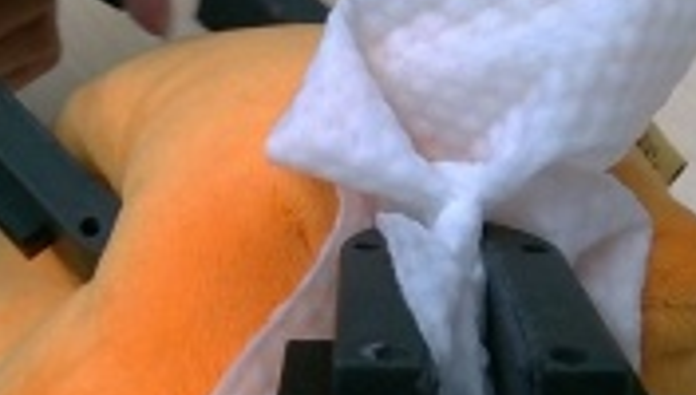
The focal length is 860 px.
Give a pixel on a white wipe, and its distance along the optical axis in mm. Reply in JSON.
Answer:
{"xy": [508, 92], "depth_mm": 109}

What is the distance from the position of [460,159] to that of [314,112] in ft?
0.074

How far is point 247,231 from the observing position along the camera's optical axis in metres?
0.115

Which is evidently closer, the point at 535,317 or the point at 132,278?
the point at 535,317

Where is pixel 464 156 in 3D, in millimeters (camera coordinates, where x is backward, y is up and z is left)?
(-116, 5, -16)

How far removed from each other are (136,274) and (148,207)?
0.047 feet

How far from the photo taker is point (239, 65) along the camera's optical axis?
134mm

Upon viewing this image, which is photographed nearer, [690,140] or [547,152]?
[547,152]

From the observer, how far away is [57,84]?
0.304 meters

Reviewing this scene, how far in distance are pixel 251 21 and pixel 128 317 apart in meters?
0.074

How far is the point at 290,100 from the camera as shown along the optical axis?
115mm

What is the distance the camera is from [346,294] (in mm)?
87

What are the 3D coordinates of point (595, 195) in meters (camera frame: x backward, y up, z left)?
(-0.117, 0.000, -0.034)

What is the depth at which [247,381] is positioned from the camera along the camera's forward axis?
0.332ft

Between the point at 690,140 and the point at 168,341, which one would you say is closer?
the point at 168,341

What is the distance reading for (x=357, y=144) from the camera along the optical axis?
10.5cm

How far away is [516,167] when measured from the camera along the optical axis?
107 mm
